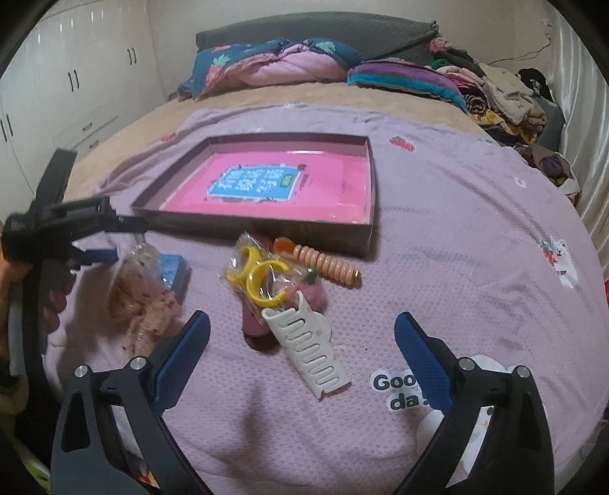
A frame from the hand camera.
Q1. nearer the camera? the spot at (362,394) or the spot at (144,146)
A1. The spot at (362,394).

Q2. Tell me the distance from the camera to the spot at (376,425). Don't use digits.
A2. Twelve centimetres.

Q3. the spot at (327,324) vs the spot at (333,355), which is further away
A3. The spot at (327,324).

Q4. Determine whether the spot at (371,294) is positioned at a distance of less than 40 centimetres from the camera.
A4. Yes.

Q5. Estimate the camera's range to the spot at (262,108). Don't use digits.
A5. Fifty-nine centimetres.

